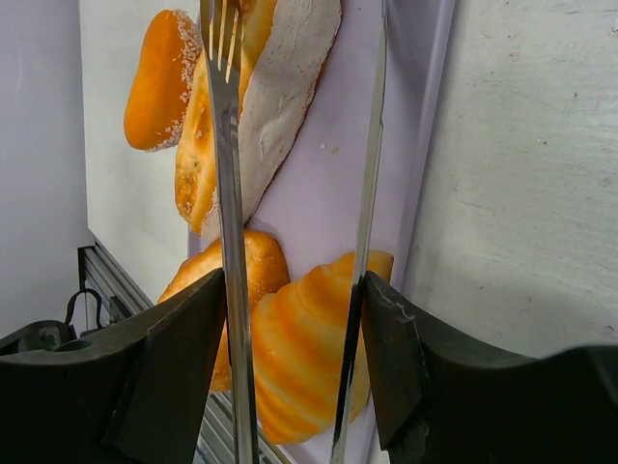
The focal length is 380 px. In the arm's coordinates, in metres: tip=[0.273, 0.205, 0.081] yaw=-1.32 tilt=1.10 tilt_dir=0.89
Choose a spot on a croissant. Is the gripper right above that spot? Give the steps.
Croissant: pixel (299, 323)
Where the gripper would land: (293, 279)
Error right in the image ≈ -0.026 m
Error up in the image ≈ -0.029 m
Image right, in the arm's axes = (cos(yaw), sin(yaw)) = (cos(-1.32), sin(-1.32)) = (0.248, -0.969)
Image up, in the arm's axes = (-sin(yaw), cos(yaw)) = (0.969, 0.248)
Move = error right × image right + error up × image up = -0.026 × (0.248, -0.969) + (-0.029) × (0.969, 0.248) = (-0.035, 0.018) m
Goal = tip + move = (0.273, 0.205) + (-0.035, 0.018) = (0.238, 0.223) m
Distance to move = √((-0.035)² + 0.018²) = 0.039 m
Lined up (within 0.02 m)? 0.039 ≥ 0.02, so no
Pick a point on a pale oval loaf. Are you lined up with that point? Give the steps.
Pale oval loaf: pixel (291, 34)
Where the gripper would land: (293, 279)
Error right in the image ≈ -0.035 m
Error up in the image ≈ 0.111 m
Image right, in the arm's axes = (cos(yaw), sin(yaw)) = (cos(-1.32), sin(-1.32)) = (0.248, -0.969)
Image up, in the arm's axes = (-sin(yaw), cos(yaw)) = (0.969, 0.248)
Move = error right × image right + error up × image up = -0.035 × (0.248, -0.969) + 0.111 × (0.969, 0.248) = (0.099, 0.061) m
Goal = tip + move = (0.273, 0.205) + (0.099, 0.061) = (0.372, 0.266) m
Distance to move = √(0.099² + 0.061²) = 0.116 m
Lined up (within 0.02 m)? 0.116 ≥ 0.02, so no
